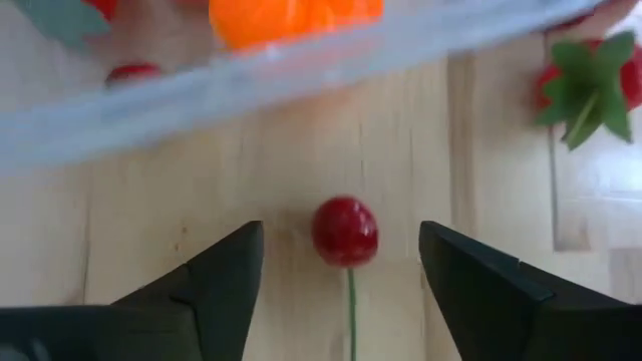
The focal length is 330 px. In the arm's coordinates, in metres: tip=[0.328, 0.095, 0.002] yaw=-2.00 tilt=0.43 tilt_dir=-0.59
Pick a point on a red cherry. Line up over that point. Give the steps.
Red cherry: at (345, 231)
Where the gripper would land: (351, 234)
Gap right in the picture ≈ -0.003 m
Gap up in the picture ≈ 0.002 m
Picture right, in the arm's axes = (cos(yaw), sin(yaw)) = (cos(-2.00), sin(-2.00)) = (-0.416, -0.909)
Picture up, in the arm's axes = (-sin(yaw), cos(yaw)) = (0.909, -0.416)
Move = gap right × picture right + gap up × picture up = -0.003 × (-0.416, -0.909) + 0.002 × (0.909, -0.416) = (0.003, 0.002) m
New position = tip + move = (0.328, 0.095) + (0.003, 0.002) = (0.331, 0.097) m
Length of the move = √(0.003² + 0.002²) = 0.004 m
Lined up before moving (within 0.02 m)? 0.004 < 0.02, so yes
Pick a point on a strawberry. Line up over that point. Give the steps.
Strawberry: at (592, 81)
Where the gripper would land: (351, 234)
Gap right in the picture ≈ 0.076 m
Gap up in the picture ≈ 0.050 m
Picture right, in the arm's axes = (cos(yaw), sin(yaw)) = (cos(-2.00), sin(-2.00)) = (-0.416, -0.909)
Picture up, in the arm's axes = (-sin(yaw), cos(yaw)) = (0.909, -0.416)
Move = gap right × picture right + gap up × picture up = 0.076 × (-0.416, -0.909) + 0.050 × (0.909, -0.416) = (0.014, -0.090) m
New position = tip + move = (0.328, 0.095) + (0.014, -0.090) = (0.342, 0.005) m
Length of the move = √(0.014² + (-0.090)²) = 0.091 m
Lined up before moving (within 0.02 m)? 0.091 ≥ 0.02, so no
